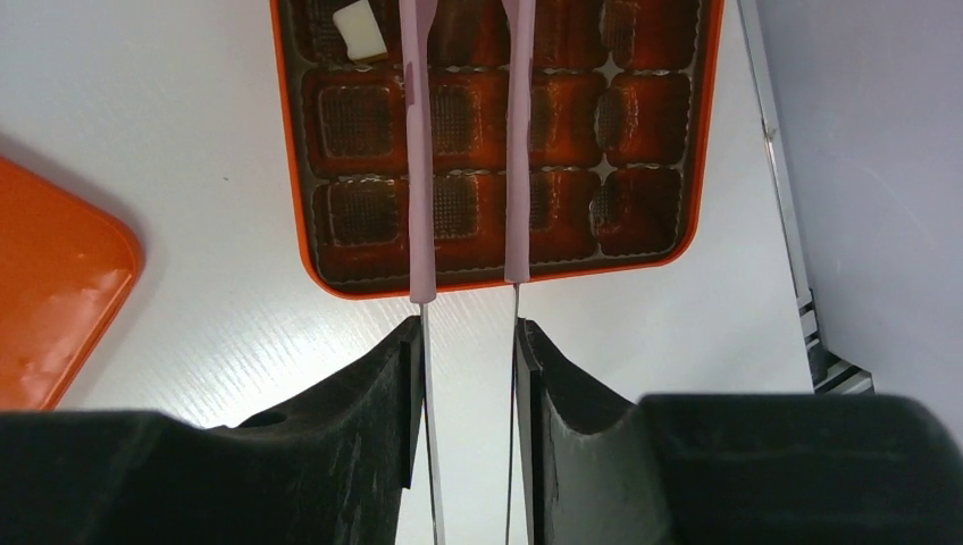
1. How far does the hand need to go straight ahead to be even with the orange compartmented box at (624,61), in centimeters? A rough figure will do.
14 centimeters
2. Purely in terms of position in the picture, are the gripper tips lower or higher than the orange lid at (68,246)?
lower
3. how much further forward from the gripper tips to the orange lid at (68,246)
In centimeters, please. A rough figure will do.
6 centimeters
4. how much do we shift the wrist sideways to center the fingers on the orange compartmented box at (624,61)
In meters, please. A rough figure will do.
0.07 meters right
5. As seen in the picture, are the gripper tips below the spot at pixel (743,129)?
yes
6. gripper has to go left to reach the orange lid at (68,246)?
yes
